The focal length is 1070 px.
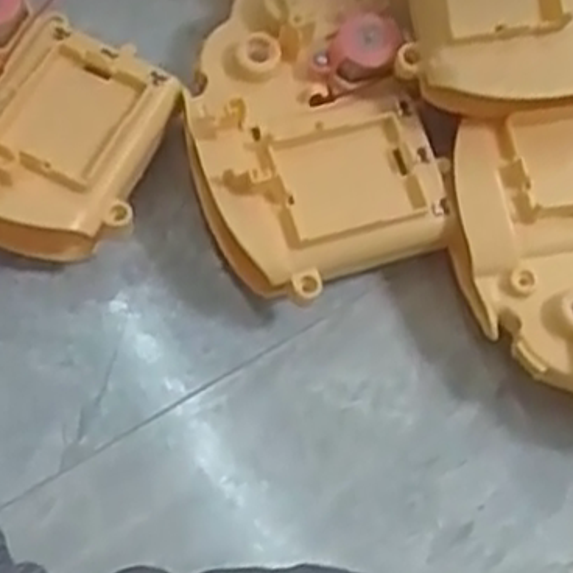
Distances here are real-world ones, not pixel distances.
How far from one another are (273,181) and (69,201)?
2.28 inches

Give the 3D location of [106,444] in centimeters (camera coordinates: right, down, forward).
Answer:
(-5.2, 4.6, 31.0)

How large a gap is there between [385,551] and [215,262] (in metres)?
0.101

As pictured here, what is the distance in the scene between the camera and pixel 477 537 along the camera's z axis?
303 mm

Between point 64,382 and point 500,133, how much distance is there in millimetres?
150

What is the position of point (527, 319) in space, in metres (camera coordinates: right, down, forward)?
(0.067, 0.009, 0.300)

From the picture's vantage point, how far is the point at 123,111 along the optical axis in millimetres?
316

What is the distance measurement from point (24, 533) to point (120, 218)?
9.2cm

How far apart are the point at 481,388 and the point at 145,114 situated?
0.130 meters

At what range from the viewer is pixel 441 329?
1.076 feet

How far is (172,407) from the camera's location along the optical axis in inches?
12.43

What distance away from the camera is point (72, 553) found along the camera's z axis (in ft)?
0.967

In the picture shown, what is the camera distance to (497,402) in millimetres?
320

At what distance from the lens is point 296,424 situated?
316mm

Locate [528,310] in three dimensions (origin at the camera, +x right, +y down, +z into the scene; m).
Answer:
(0.068, 0.007, 0.301)

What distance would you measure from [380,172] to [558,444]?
0.314 ft

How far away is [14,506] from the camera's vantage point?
300mm

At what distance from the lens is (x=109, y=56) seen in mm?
324
